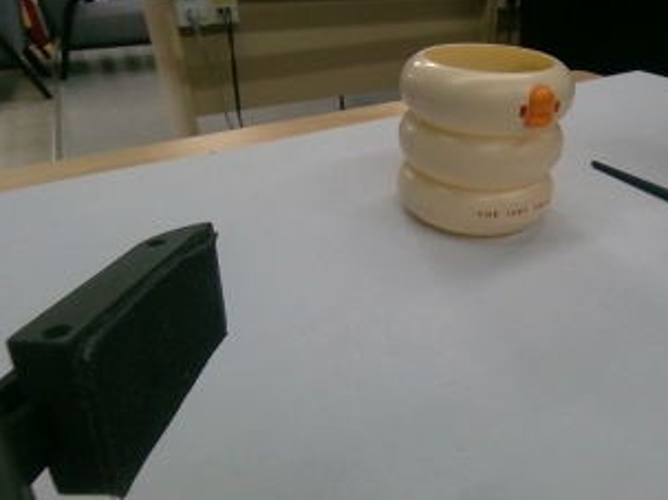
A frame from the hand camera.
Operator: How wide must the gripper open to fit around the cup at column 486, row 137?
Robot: 9.6 centimetres
